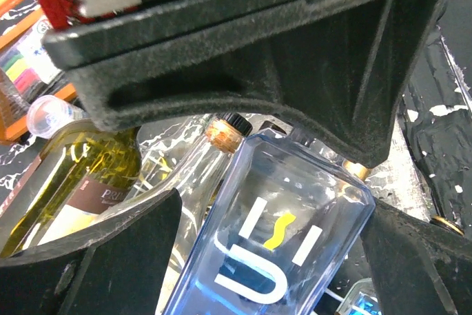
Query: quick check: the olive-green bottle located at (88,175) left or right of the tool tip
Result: left
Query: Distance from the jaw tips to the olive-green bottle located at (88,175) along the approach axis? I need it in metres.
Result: 0.059 m
